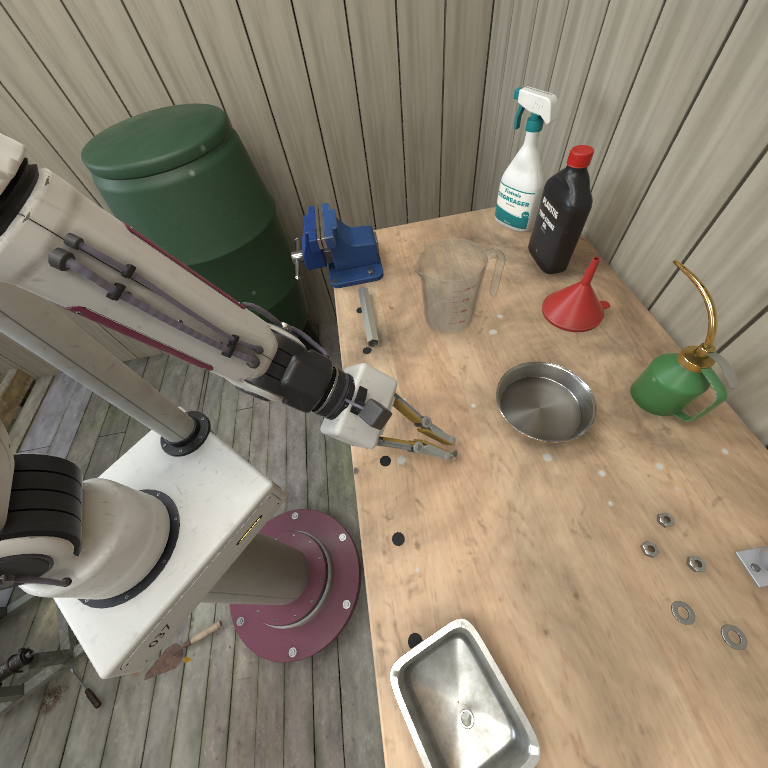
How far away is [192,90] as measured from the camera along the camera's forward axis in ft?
3.562

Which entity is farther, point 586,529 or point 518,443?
point 518,443

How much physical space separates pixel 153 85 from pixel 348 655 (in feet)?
6.349

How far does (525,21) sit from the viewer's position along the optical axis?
893 mm

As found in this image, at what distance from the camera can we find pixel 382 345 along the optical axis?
2.282 ft

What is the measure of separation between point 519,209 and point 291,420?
128.7 centimetres

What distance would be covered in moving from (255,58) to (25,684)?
219.3cm

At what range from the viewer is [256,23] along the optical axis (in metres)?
0.989

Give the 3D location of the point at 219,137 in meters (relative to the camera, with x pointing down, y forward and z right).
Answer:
(-0.675, 0.926, -0.450)

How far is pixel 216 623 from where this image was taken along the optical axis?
3.916 feet

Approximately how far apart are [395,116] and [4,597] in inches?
93.93

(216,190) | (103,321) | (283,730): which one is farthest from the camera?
(283,730)

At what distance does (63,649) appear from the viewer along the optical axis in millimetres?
1193

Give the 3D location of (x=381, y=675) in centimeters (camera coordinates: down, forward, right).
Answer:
(35.2, 40.8, -0.3)

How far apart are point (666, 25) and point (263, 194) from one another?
1.017 m

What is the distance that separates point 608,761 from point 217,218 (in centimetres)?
129.6

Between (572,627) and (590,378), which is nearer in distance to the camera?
(572,627)

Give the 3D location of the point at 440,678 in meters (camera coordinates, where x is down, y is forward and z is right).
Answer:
(0.348, 0.400, 0.067)

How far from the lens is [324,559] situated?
116.6cm

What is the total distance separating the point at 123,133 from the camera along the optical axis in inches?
36.58

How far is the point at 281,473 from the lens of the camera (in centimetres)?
150.1

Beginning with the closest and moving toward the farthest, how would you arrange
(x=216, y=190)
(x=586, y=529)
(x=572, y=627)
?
(x=572, y=627) → (x=586, y=529) → (x=216, y=190)
